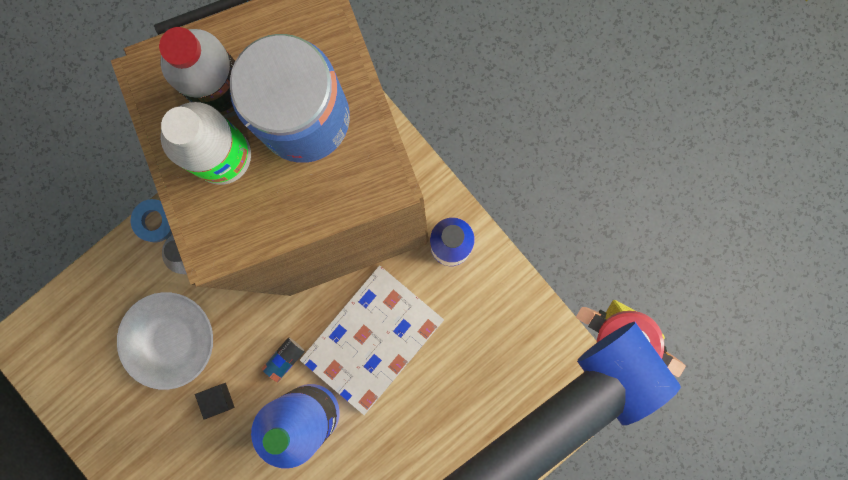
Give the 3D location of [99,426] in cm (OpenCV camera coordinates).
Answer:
(-49.1, 28.2, 143.0)

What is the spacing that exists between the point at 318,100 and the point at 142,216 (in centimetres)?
77.1

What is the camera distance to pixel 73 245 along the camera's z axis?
2.15 meters

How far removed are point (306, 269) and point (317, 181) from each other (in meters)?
0.25

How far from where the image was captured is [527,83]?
85.23 inches

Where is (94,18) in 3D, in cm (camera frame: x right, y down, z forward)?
(-76.3, -51.3, 219.0)

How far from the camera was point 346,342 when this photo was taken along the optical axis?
1.42 m

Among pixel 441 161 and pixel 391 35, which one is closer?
pixel 441 161

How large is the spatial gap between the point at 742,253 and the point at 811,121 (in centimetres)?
34.2

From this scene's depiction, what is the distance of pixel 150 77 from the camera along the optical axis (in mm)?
894

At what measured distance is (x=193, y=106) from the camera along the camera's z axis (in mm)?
780

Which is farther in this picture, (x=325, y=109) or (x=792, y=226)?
(x=792, y=226)

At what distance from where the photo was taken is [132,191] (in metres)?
2.16

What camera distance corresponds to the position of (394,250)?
52.27 inches

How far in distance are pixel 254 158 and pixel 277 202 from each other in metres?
0.05

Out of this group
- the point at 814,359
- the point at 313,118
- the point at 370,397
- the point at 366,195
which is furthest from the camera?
the point at 814,359

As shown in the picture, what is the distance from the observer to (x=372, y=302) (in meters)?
1.42
